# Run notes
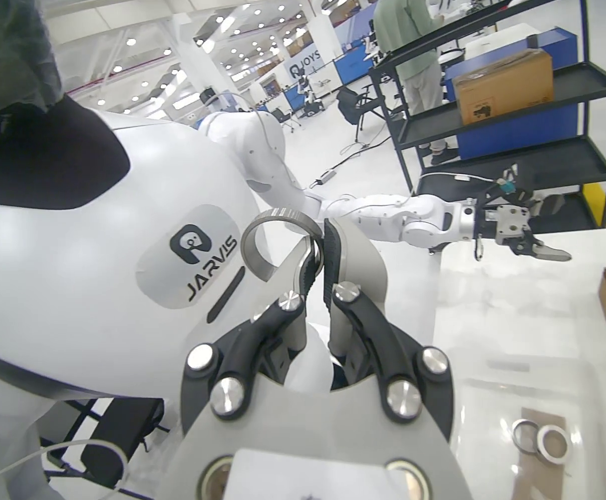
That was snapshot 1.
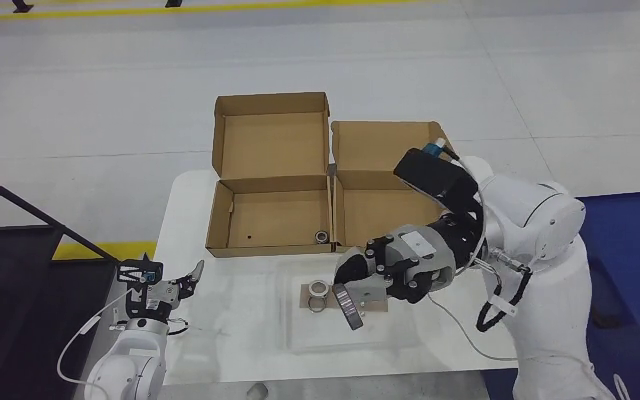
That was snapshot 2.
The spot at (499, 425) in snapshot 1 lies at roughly 35 cm from the camera.
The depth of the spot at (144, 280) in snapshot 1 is 25 cm.
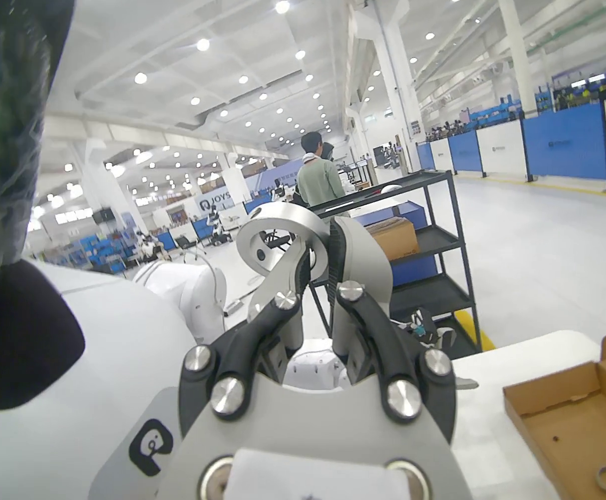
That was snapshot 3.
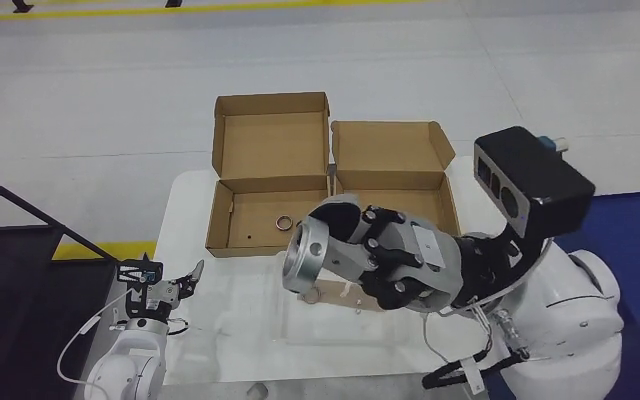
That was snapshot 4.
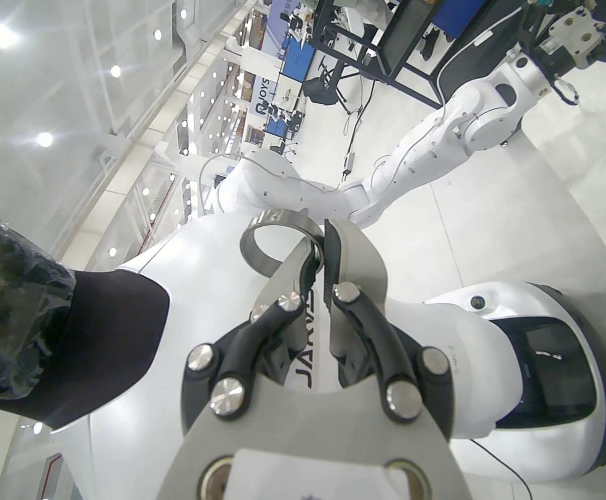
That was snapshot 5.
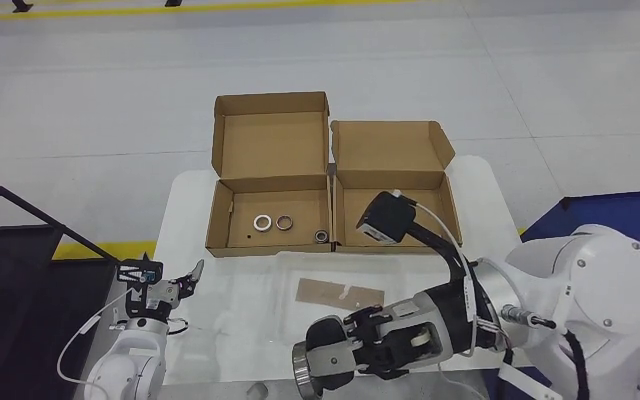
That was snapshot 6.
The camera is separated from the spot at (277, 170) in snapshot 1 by 45 cm.
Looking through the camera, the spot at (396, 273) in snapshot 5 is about 151 cm away.
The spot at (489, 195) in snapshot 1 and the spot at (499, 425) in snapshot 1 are 38 cm apart.
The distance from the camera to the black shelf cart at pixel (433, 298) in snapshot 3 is 121 cm.
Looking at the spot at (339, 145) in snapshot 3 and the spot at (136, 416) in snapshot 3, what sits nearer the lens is the spot at (136, 416) in snapshot 3.
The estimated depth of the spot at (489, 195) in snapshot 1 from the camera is 37 cm.
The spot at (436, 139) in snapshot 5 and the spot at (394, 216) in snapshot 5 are 139 cm apart.
